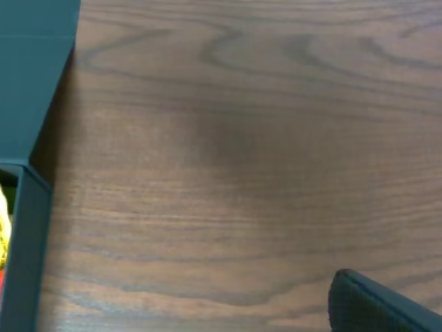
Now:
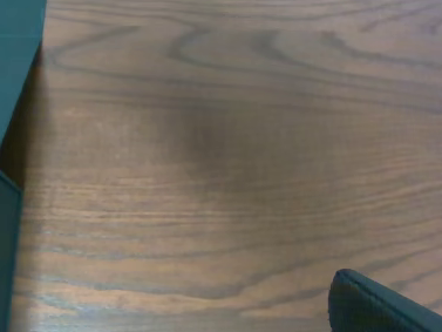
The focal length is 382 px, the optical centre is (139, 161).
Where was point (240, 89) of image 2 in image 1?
[273, 94]
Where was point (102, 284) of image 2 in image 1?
[129, 285]
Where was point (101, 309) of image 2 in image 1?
[127, 310]
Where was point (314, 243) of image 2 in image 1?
[346, 253]
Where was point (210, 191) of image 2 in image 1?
[240, 197]
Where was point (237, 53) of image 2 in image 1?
[270, 57]
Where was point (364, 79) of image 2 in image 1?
[402, 86]
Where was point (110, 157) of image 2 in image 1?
[140, 159]
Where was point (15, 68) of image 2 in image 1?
[49, 69]
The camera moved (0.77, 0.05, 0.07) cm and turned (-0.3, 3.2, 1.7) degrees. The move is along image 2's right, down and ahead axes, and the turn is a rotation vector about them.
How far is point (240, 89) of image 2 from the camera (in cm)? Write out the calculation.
In image 1: (273, 94)
Lens distortion: small
Corrected for the turn = (273, 94) rotated by (0.3, -3.2, -1.7) degrees = (248, 90)
Disparity in x = 248 - 240 = 8 px, too small to triangulate
Depth by eye: about 38.7 cm
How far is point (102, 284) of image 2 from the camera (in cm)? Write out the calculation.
In image 1: (129, 285)
Lens distortion: small
Corrected for the turn = (129, 285) rotated by (0.3, -3.2, -1.7) degrees = (111, 284)
Disparity in x = 111 - 102 = 9 px, too small to triangulate
Depth by eye: about 32.8 cm
